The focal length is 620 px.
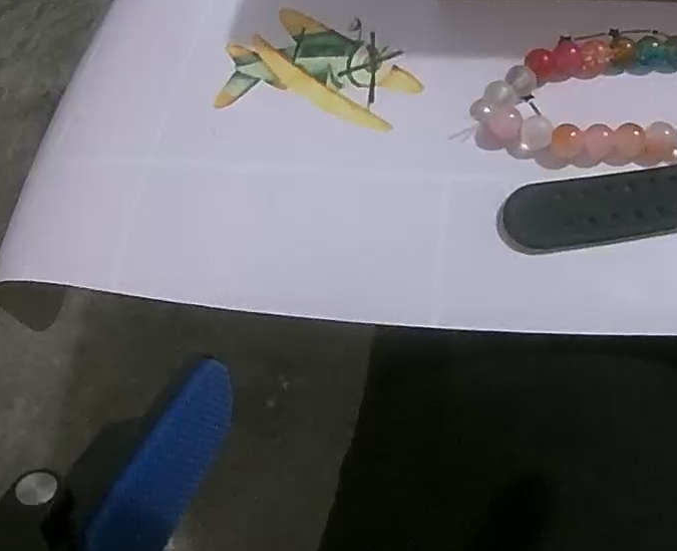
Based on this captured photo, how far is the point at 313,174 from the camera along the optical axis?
0.18m

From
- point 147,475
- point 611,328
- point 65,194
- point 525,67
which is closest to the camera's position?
point 147,475

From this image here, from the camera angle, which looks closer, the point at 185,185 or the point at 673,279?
the point at 673,279

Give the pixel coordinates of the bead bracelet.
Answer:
[621,95]

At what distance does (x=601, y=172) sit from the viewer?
0.513 ft

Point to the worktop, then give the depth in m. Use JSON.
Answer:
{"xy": [291, 221], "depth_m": 0.173}

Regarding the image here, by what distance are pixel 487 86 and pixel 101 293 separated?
0.13 m

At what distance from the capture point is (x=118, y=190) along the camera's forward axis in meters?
0.19

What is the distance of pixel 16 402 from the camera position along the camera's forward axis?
2.338 feet

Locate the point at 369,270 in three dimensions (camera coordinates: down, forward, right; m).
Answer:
(-0.001, 0.162, 0.008)

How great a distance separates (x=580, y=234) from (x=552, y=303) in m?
0.02

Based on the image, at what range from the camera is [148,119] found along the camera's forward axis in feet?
0.66

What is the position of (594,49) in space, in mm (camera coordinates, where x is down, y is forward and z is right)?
(-68, 166, 76)

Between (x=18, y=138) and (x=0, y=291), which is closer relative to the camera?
(x=0, y=291)

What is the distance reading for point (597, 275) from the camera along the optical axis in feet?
0.48

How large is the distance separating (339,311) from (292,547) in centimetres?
52.3

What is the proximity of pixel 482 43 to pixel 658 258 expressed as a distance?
0.290ft

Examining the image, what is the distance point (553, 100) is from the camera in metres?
0.17

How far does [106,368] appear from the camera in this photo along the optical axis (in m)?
0.70
